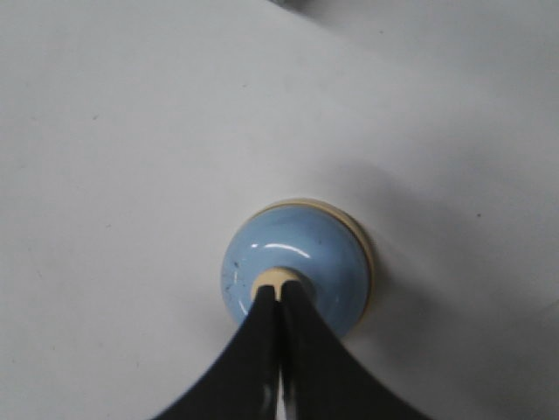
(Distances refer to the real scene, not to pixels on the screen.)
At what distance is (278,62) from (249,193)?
5.3 centimetres

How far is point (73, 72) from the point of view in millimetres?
185

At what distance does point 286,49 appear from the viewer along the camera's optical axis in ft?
0.551

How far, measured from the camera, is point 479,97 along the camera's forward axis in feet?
0.513

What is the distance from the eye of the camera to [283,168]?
170 mm

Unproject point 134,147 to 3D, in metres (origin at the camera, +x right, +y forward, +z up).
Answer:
(-0.063, 0.182, 0.023)

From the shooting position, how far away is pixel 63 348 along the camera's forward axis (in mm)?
193

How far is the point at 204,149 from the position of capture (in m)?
0.176

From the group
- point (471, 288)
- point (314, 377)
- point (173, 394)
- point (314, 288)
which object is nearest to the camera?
point (314, 377)

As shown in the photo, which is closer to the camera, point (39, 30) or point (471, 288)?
point (471, 288)

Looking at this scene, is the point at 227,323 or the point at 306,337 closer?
the point at 306,337

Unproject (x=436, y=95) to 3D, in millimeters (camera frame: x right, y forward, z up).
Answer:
(57, 159, 39)

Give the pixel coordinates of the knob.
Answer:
(278, 278)

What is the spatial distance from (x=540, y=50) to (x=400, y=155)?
0.059 meters

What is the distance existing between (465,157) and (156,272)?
0.432 feet

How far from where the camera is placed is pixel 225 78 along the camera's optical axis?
17.3cm

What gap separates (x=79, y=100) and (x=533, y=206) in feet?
0.608

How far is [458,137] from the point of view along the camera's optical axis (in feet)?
0.519
